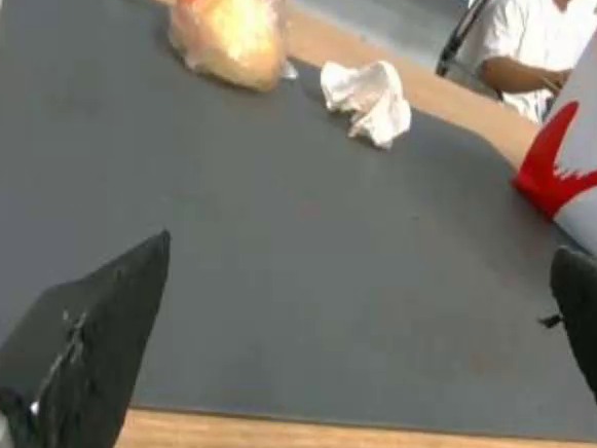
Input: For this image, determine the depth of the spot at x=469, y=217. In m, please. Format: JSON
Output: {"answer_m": 0.40}
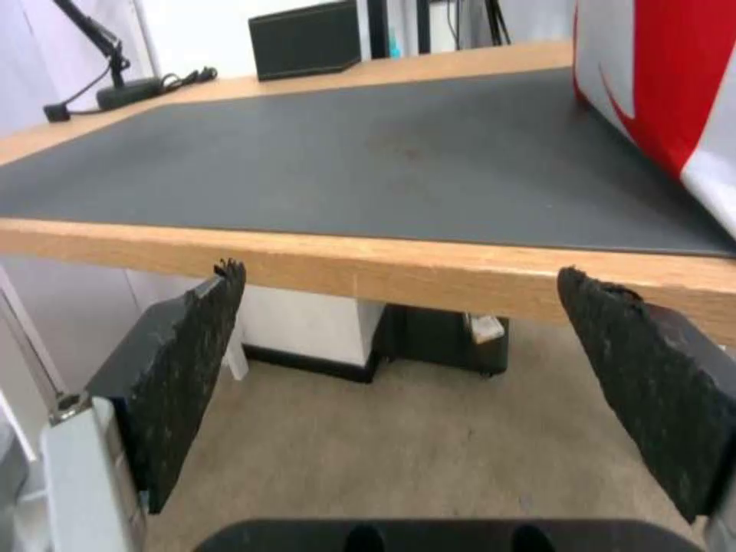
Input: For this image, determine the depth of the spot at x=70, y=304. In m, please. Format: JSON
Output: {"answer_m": 0.99}
